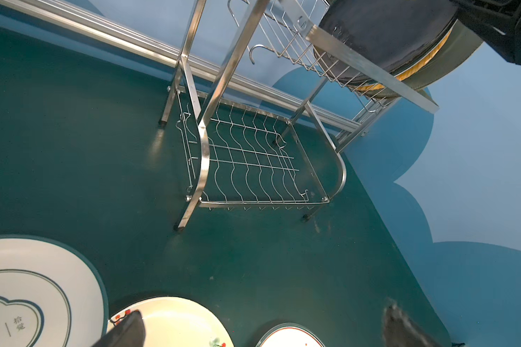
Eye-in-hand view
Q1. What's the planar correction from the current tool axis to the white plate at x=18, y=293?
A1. Left by 25.0 cm; down by 11.4 cm

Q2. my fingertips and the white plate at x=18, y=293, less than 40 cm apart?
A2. Yes

